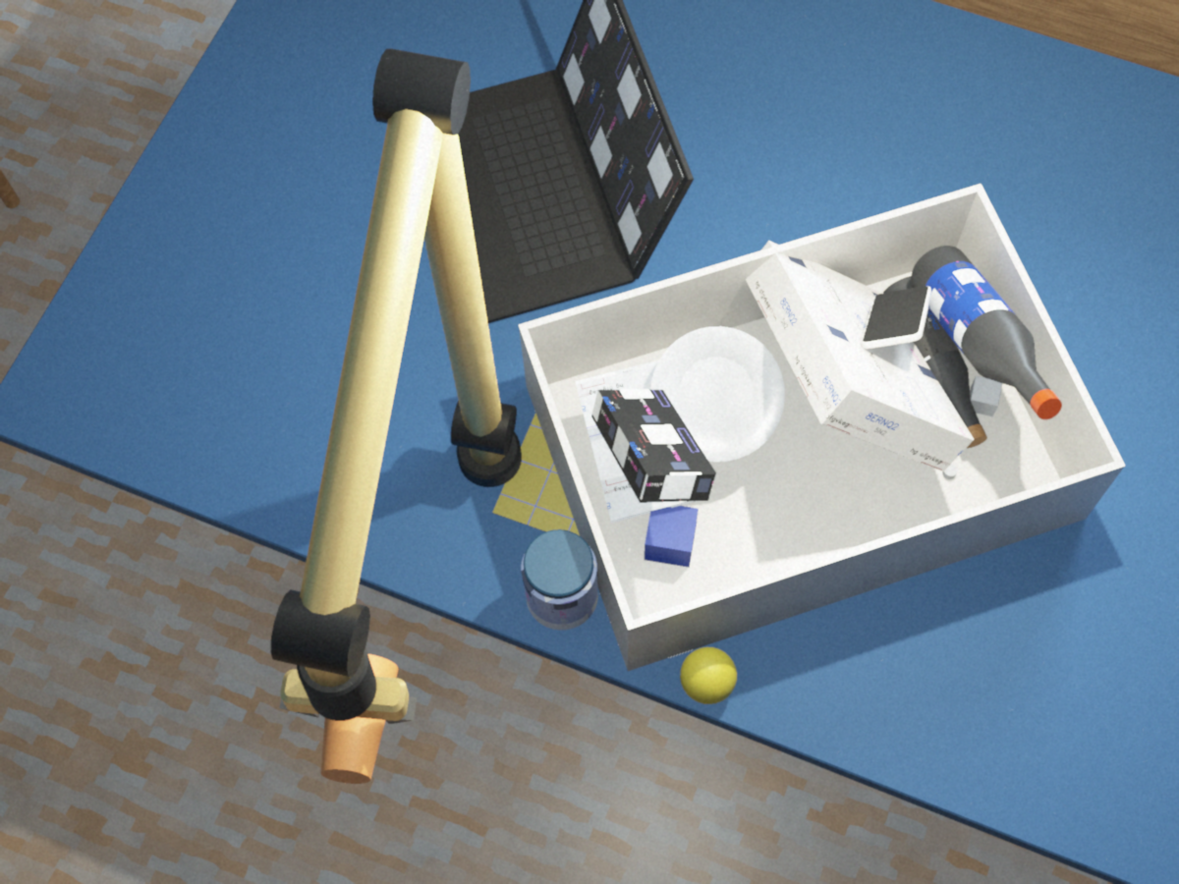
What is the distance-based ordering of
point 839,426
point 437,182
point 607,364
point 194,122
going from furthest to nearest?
point 194,122 → point 607,364 → point 839,426 → point 437,182

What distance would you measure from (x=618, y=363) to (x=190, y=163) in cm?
66.9

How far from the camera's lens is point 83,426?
207.3 centimetres

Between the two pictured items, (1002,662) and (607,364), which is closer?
(1002,662)

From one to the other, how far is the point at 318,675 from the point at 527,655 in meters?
1.24

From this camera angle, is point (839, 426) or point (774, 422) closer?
point (839, 426)

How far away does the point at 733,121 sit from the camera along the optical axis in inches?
88.26

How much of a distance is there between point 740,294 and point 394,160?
2.599 feet

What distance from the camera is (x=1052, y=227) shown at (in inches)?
85.20

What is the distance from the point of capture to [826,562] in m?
1.80

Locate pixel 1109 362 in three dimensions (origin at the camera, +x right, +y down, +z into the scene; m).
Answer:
(0.671, -0.102, 2.082)

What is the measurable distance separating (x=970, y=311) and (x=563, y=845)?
1.08m

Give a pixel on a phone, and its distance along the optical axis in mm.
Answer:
(896,317), 1918 mm

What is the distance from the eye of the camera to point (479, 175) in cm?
220.0

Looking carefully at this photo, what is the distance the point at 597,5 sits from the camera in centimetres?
211.2

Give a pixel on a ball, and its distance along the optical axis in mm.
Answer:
(708,676), 1858 mm

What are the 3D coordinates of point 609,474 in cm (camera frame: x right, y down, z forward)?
(2.4, 4.0, 194.6)

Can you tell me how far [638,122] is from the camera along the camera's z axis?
80.77 inches

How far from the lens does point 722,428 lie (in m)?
1.95
